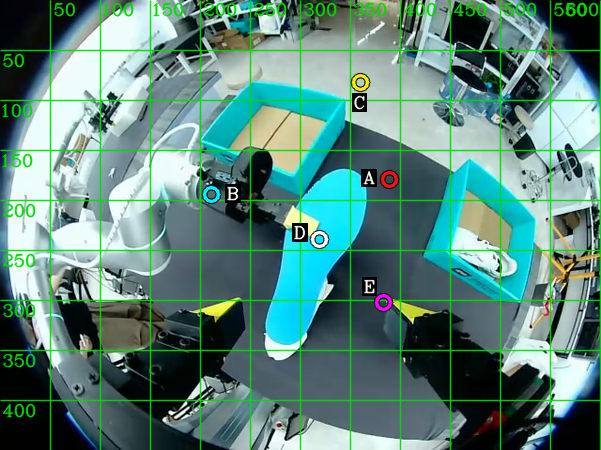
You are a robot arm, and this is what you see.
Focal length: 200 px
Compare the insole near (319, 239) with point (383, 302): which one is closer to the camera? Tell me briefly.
The insole near (319, 239) is closest.
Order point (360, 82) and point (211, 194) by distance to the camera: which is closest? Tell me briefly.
Closer: point (211, 194)
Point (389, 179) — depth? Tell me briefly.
0.563 m.
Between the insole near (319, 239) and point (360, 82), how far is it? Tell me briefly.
Approximately 2.119 m.
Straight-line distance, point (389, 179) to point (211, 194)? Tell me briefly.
About 0.500 m apart.
